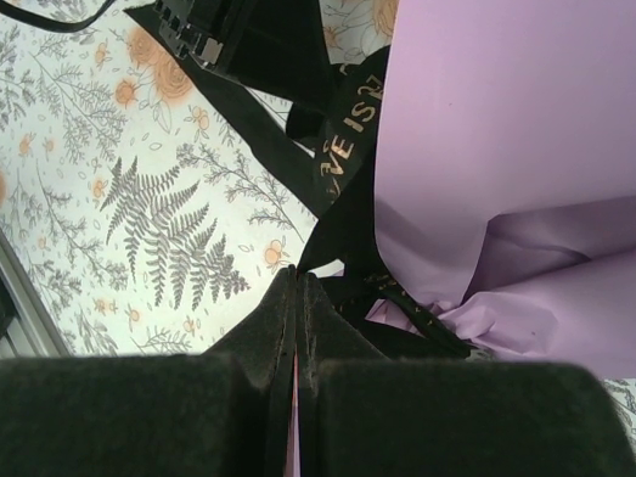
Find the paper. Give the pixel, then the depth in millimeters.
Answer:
(533,88), 129 millimeters

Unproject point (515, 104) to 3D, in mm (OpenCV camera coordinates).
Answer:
(55, -38, 133)

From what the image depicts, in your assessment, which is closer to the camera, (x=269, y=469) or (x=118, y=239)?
(x=269, y=469)

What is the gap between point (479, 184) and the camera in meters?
0.150

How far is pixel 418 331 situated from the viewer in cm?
19.6

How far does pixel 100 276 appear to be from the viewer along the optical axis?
0.389m

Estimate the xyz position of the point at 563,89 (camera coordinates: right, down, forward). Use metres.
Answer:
(0.066, -0.040, 0.128)

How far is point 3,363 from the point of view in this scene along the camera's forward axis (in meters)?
0.034

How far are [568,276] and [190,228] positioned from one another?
0.240 metres

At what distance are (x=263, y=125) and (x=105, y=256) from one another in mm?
184

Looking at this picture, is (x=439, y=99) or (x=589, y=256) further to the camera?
(x=589, y=256)

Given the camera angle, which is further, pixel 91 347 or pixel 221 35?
pixel 91 347

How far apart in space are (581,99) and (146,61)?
1.027ft

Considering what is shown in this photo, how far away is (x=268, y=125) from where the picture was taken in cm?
29.7

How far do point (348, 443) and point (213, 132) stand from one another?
0.311m

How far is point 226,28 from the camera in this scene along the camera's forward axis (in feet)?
0.659

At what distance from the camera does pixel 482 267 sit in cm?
20.8

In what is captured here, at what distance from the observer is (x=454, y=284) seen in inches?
7.62
